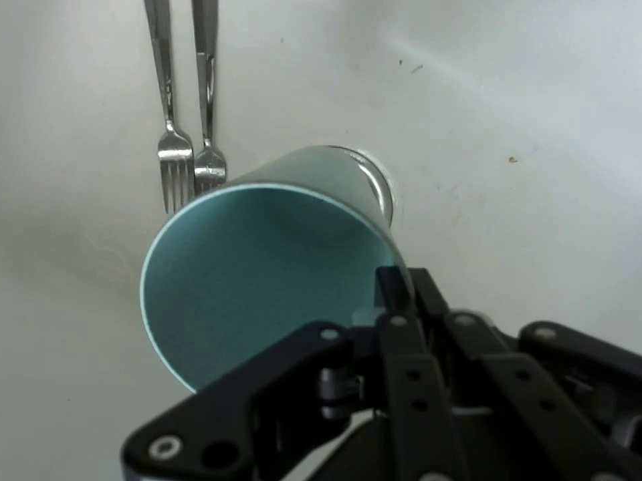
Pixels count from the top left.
Question: Check if pixel column 485, row 192 is closer to camera than pixel column 487, row 452.
Answer: Nope

Question: Distance from camera to pixel column 100, row 355: does it exceed 90 cm?
Answer: Nope

Question: Depth to pixel column 197, row 383, please.
Answer: ~17.1 cm

Question: depth from camera for pixel column 521, row 285
Answer: ~46.4 cm

